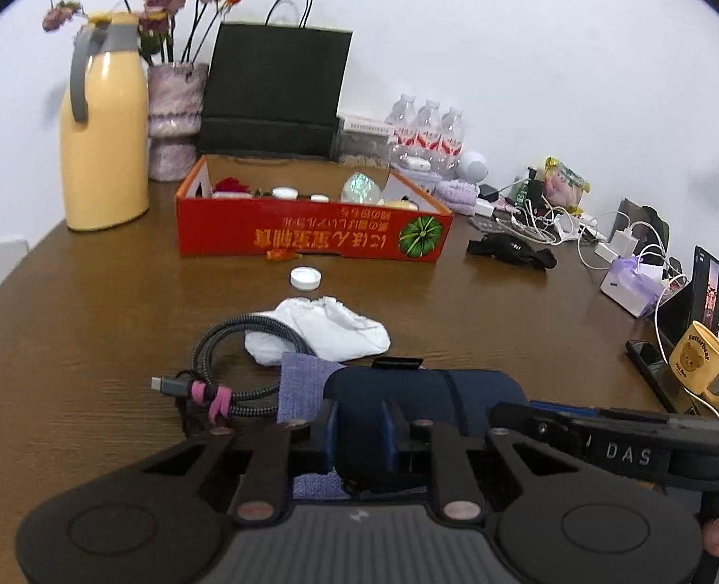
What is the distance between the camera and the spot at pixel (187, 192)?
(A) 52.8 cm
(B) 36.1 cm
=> B
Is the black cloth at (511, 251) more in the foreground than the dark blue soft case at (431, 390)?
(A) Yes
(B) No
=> B
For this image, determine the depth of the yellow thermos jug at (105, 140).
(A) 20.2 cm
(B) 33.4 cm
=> B
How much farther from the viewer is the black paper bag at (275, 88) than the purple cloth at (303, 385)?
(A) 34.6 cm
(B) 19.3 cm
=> A
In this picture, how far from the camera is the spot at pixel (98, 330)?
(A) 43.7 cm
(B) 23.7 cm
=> B
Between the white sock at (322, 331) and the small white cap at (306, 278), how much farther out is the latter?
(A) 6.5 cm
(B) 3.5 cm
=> A
